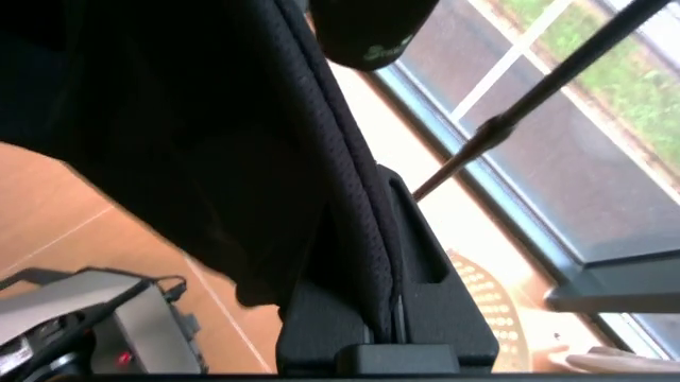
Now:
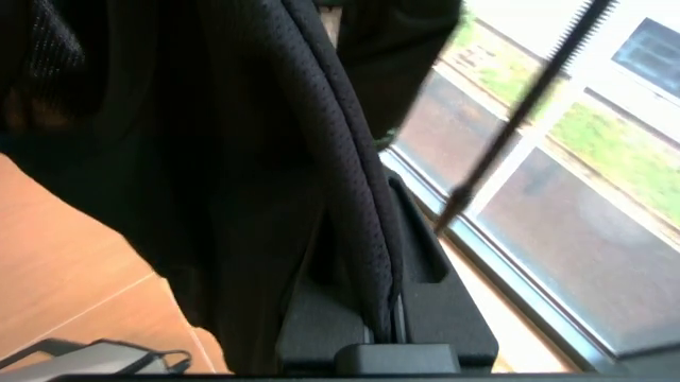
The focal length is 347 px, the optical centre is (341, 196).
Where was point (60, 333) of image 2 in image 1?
[40, 261]
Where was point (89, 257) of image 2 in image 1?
[57, 178]
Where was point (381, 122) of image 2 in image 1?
[395, 27]
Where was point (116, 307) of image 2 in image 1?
[97, 230]
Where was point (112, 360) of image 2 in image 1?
[102, 288]
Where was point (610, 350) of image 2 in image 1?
[580, 260]
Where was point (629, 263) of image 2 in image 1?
[618, 184]
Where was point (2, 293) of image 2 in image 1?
out of view
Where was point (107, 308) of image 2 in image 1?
[88, 231]
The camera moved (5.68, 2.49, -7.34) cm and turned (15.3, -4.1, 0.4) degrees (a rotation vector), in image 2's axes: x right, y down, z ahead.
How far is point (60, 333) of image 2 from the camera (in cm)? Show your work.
In image 1: (40, 261)
Lens distortion: too large to triangulate
Depth by eye ≈ 95.6 cm
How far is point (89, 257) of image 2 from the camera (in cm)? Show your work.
In image 1: (57, 178)
Lens distortion: too large to triangulate
Depth by eye ≈ 108.0 cm
